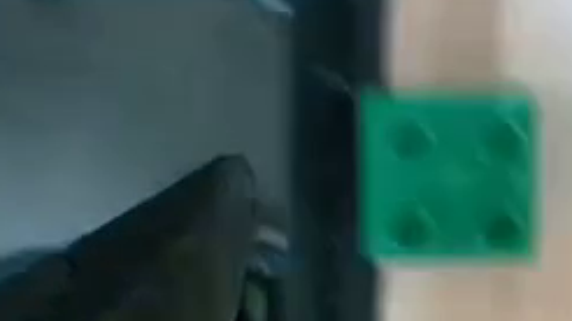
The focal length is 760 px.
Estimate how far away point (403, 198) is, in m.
0.138
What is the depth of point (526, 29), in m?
0.156
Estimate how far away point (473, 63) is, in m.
0.157
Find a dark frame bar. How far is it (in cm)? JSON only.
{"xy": [333, 105], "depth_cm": 15.6}
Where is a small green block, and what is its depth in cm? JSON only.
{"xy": [445, 175], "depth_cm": 13.9}
